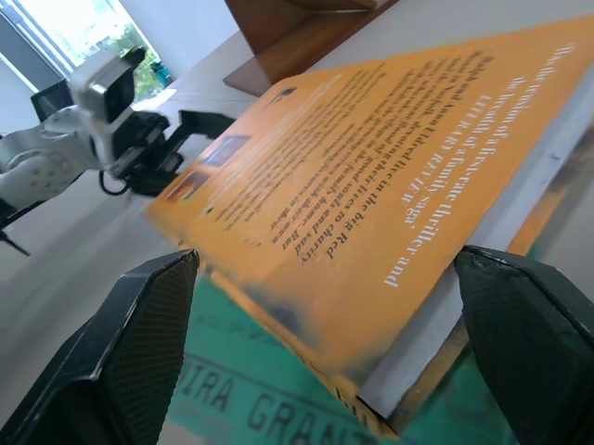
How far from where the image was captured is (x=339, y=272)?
118 mm

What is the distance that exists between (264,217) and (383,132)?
66 mm

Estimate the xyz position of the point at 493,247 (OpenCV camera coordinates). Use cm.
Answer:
(5.8, 0.7, 10.4)

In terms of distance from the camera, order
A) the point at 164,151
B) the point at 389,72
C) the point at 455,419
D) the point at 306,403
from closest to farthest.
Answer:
the point at 455,419 → the point at 306,403 → the point at 389,72 → the point at 164,151

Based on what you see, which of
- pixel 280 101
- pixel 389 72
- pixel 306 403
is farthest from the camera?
pixel 280 101

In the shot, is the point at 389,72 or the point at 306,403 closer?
the point at 306,403

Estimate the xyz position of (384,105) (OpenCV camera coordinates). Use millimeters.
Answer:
(46, -59, 179)

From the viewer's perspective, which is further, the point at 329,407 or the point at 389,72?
the point at 389,72

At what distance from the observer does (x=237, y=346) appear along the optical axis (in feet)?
0.548

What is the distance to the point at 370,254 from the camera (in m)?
0.115

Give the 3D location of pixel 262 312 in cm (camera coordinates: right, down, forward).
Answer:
(-1.0, 3.1, 12.6)

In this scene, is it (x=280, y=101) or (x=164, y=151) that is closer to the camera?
(x=280, y=101)

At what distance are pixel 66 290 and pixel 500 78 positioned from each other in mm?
388

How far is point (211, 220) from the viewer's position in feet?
0.629

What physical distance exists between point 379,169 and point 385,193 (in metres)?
0.016

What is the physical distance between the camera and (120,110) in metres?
0.306

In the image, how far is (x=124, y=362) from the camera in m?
0.060

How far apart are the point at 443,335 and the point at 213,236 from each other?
4.58 inches

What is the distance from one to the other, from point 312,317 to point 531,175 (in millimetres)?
80

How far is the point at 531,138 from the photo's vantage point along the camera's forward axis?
113 mm

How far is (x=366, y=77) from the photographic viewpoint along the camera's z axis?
0.214 m

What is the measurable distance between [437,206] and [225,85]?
490mm

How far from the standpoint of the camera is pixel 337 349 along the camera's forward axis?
100 millimetres
